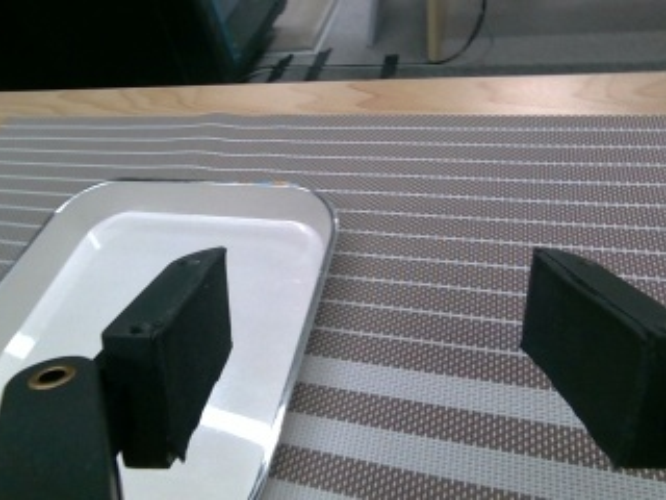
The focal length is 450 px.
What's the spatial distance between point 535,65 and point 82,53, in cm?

The straight-line distance between point 535,65 and point 82,53 is 124.2cm.

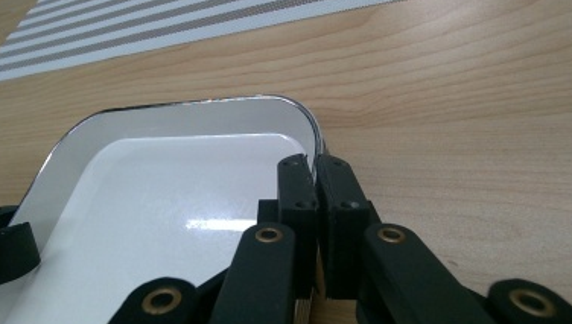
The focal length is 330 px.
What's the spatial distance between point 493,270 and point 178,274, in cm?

The straight-line distance between point 493,270 and point 178,274 is 11.4cm.

